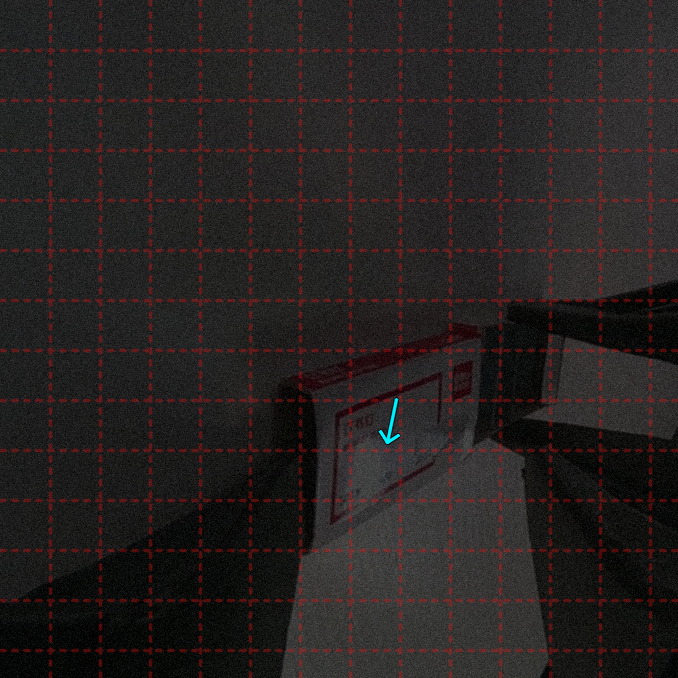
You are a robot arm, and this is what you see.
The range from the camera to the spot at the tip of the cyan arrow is 7 inches.
